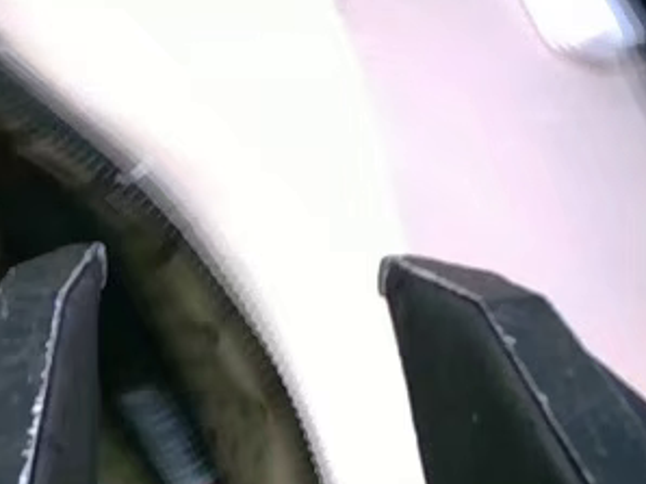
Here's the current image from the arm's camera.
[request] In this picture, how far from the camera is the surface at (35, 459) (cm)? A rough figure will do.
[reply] about 6cm
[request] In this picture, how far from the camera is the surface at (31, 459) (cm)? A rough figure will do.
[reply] about 6cm
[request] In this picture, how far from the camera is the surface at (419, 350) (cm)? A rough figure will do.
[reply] about 9cm
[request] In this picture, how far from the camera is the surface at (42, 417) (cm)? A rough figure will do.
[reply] about 6cm
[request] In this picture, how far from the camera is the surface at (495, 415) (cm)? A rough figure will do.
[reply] about 8cm
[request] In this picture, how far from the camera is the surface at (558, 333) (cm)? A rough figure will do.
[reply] about 8cm
